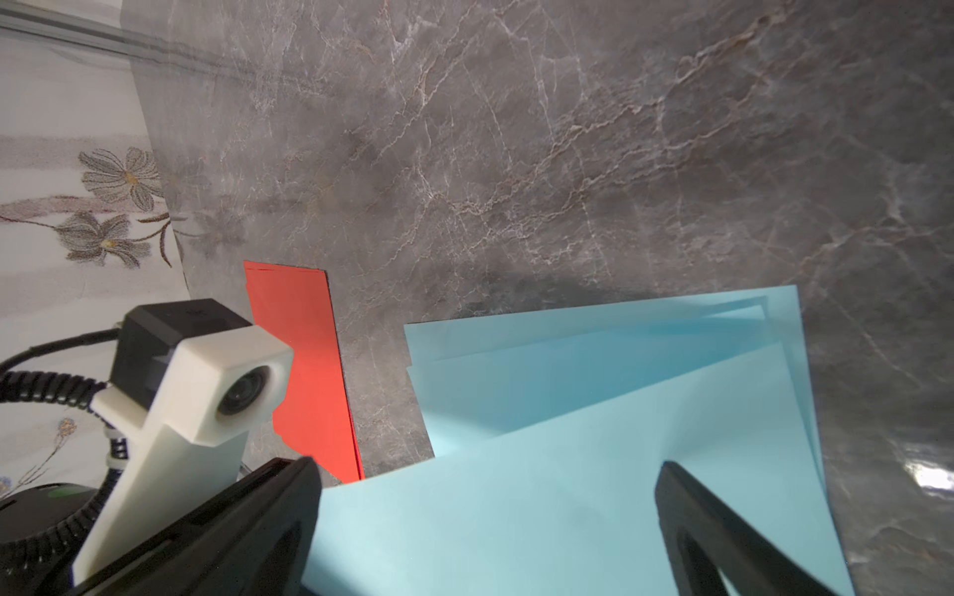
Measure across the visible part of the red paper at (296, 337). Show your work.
Physical span ≈ 19.6 cm
Edge pixels: (283, 266), (321, 465)
Span in the image = sqrt((321 - 283)^2 + (465 - 266)^2) = 203 px
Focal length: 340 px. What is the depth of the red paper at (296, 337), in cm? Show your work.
Distance = focal length * physical span / span in the image = 340 * 19.6 / 203 = 32.8 cm
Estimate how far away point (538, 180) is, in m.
0.14
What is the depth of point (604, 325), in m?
0.14
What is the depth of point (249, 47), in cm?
28.1
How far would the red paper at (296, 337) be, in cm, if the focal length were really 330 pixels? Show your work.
Distance = focal length * physical span / span in the image = 330 * 19.6 / 203 = 31.9 cm
